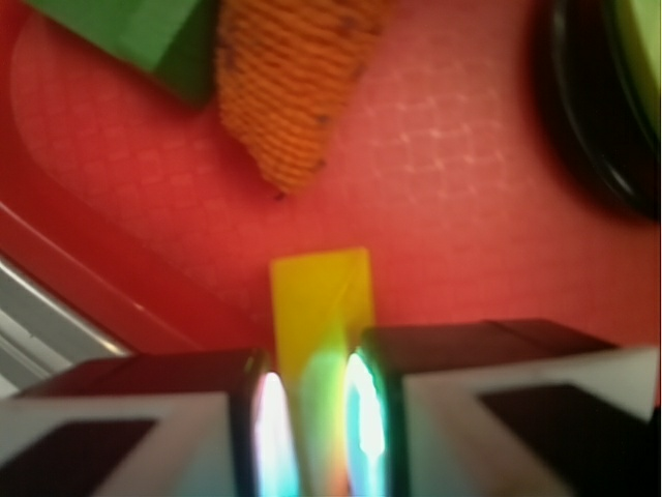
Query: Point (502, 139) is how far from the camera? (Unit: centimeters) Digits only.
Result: 8.8
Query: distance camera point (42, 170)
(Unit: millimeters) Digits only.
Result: 90
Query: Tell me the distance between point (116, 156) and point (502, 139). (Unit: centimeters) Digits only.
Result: 10.3
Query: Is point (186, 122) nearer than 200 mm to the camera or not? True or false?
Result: true
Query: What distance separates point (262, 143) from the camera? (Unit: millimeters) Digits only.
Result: 59
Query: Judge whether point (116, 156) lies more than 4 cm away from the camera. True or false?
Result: true
